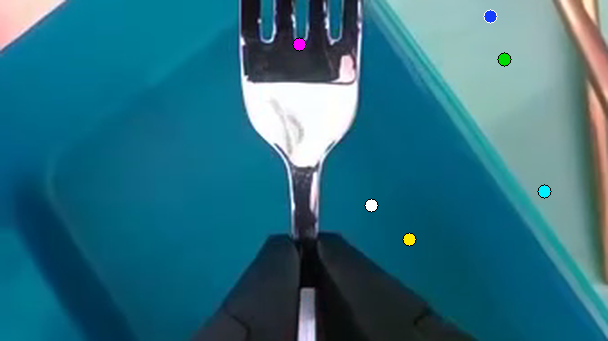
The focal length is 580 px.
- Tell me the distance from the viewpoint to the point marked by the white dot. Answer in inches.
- Looking through the camera, the point marked by the white dot is about 7.8 in away.
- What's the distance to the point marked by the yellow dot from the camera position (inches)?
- From the viewpoint of this photo, the point marked by the yellow dot is 7.7 in away.
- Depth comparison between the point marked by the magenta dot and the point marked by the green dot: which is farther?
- Given the point marked by the magenta dot and the point marked by the green dot, the farther one from the lens is the point marked by the green dot.
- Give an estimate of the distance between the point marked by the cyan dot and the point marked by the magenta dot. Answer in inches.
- A straight line from the point marked by the cyan dot to the point marked by the magenta dot would be 4.9 in long.
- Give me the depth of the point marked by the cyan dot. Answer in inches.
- The distance from the camera to the point marked by the cyan dot is 7.6 in.
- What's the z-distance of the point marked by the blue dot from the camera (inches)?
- Looking through the camera, the point marked by the blue dot is about 7.5 in away.
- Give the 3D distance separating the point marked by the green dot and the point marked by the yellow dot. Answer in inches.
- The straight-line distance between the point marked by the green dot and the point marked by the yellow dot is 2.6 in.
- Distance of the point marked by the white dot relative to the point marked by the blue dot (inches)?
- The straight-line distance between the point marked by the blue dot and the point marked by the white dot is 2.8 in.
